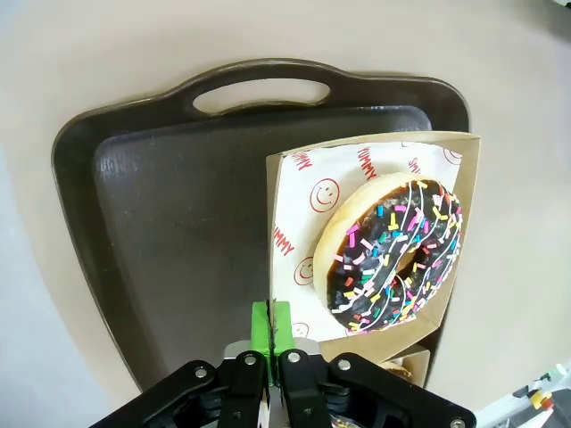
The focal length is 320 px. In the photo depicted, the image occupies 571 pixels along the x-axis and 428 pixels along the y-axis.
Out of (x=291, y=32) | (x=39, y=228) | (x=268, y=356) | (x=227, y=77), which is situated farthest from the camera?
(x=39, y=228)

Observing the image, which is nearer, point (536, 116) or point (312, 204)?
point (312, 204)

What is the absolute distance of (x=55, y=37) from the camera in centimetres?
16.4

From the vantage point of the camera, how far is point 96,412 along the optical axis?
29.6cm

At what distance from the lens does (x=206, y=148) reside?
20.5 centimetres

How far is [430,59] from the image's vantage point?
0.206 m

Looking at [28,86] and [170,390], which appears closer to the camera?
[170,390]

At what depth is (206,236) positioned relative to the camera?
229 millimetres

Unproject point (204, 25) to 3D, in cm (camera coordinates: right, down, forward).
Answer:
(-4.9, -12.7, 18.1)

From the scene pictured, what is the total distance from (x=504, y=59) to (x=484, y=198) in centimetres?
13.0

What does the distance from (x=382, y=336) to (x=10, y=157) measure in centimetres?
30.9

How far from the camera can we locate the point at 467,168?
0.175 meters

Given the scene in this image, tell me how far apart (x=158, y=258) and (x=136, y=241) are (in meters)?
0.021

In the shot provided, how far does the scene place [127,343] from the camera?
24.4 cm

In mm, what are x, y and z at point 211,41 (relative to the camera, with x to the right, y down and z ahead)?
(-44, -117, 186)

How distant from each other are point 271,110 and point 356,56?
72 millimetres

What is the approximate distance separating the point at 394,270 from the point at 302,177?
66 mm

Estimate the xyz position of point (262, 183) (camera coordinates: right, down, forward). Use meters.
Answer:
(-0.012, -0.026, 0.221)

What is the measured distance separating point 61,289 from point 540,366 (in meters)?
0.711

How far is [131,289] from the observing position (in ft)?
0.776

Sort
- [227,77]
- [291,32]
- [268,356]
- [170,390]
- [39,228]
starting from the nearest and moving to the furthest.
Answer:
[170,390] → [268,356] → [227,77] → [291,32] → [39,228]

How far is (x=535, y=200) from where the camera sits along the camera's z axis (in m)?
0.265

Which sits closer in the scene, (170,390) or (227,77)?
(170,390)
